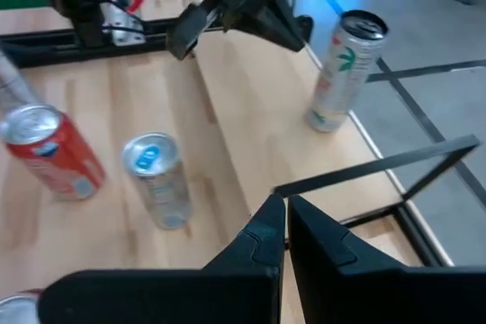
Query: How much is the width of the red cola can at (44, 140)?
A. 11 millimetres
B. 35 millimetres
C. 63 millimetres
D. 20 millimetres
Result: C
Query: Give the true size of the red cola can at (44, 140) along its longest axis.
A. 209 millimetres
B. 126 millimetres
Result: B
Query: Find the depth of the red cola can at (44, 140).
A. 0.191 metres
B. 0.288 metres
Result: B
